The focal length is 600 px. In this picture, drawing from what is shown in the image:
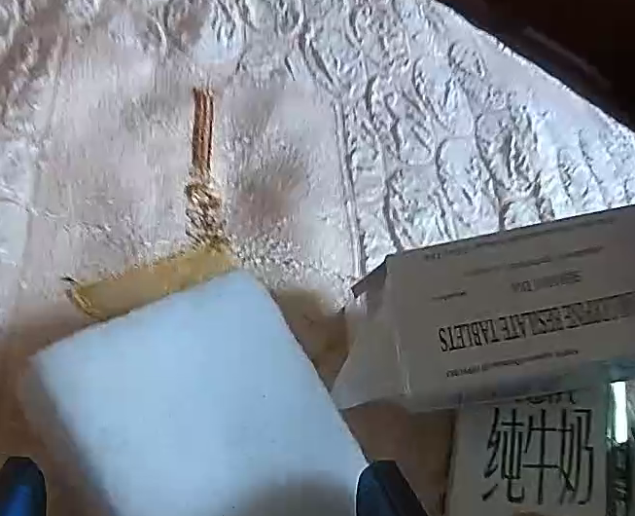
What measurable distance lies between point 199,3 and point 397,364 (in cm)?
15.6

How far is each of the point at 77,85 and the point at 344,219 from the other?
96mm

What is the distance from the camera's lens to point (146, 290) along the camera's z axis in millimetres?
152

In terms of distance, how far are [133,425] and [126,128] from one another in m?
0.104

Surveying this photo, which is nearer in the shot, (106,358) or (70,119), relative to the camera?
(106,358)

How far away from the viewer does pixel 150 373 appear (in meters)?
0.109

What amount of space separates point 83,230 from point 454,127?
0.159 metres

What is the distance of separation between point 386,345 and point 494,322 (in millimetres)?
28

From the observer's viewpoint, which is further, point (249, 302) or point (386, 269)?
point (386, 269)

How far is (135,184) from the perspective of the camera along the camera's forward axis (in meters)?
0.167

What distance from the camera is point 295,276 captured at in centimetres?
17.6

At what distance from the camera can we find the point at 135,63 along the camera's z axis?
18.9cm

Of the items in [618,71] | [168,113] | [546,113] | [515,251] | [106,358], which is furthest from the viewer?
[618,71]

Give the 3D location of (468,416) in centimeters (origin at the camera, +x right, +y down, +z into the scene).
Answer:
(4.1, 4.0, 15.2)

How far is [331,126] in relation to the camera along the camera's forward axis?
8.37 inches

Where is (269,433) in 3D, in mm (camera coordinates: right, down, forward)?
(-9, 35, 116)

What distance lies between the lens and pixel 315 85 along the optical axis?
21.9cm

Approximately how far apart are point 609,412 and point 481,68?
191 millimetres

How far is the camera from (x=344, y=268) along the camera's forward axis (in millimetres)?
185

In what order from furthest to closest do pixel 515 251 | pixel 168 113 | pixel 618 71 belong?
pixel 618 71 → pixel 168 113 → pixel 515 251

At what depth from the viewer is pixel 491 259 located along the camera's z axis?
0.154 metres

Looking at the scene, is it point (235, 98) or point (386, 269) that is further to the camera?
point (235, 98)

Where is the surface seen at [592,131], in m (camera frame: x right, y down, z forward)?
(0.156, -0.073, 0.308)
